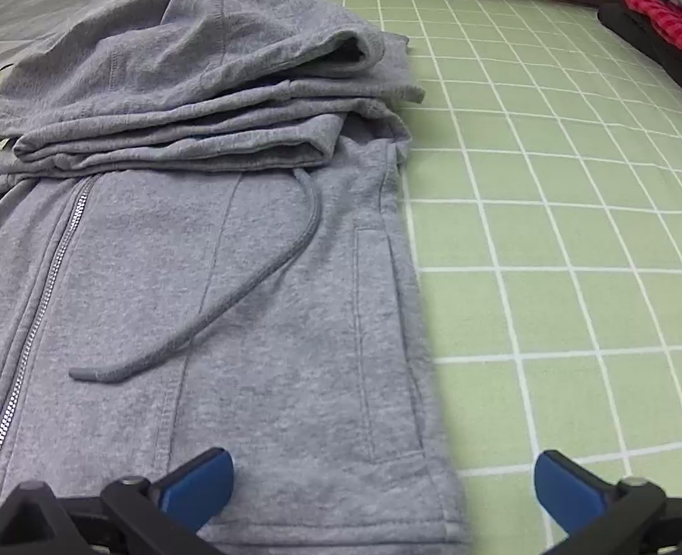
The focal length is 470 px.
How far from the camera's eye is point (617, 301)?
0.20 meters

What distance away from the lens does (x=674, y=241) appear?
0.22m

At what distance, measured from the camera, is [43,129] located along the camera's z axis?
0.26 m

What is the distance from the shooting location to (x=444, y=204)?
23.9 centimetres

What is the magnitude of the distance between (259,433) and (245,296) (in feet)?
0.20

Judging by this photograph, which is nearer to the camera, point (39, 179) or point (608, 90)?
point (39, 179)

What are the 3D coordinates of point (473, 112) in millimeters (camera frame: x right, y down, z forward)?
(87, -114, 298)

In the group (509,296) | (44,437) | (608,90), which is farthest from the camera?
(608,90)

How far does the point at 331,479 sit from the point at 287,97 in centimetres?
20.2

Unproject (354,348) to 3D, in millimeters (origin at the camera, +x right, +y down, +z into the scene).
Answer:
(5, 27, 178)

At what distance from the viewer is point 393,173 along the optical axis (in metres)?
0.25

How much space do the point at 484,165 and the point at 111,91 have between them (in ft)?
0.87

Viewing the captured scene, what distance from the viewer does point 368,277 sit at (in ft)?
0.65

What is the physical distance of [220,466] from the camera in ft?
0.39

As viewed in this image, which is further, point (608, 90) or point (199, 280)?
point (608, 90)

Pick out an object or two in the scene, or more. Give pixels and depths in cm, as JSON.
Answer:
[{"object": "loose drawstring", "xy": [227, 304], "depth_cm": 19.3}]

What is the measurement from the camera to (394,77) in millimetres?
263

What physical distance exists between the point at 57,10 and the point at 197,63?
18.63 inches
